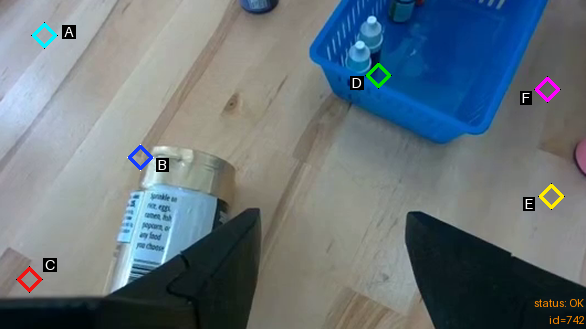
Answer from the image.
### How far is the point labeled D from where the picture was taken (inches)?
10.7

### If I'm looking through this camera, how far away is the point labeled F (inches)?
10.1

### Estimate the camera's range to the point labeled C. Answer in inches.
9.7

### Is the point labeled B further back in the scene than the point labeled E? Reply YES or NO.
YES

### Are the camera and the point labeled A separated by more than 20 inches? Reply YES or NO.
NO

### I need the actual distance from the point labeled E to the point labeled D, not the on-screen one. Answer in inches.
5.7

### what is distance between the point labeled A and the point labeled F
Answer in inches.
16.3

